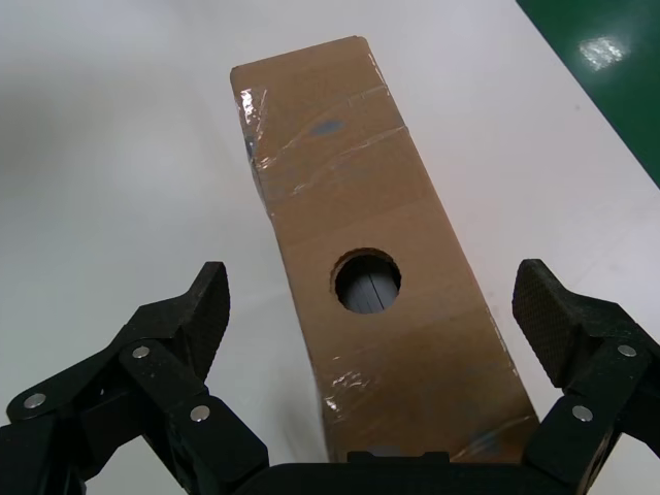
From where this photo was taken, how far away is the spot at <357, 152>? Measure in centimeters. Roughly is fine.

approx. 14 centimeters

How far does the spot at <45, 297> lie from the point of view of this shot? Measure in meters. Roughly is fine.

approx. 0.37 meters

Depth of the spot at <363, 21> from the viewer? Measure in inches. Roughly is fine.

approx. 18 inches

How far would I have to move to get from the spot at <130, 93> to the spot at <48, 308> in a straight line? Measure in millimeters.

approx. 218 millimeters

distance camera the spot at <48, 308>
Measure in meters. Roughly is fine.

approx. 0.37 meters

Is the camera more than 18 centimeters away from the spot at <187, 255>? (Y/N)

Y

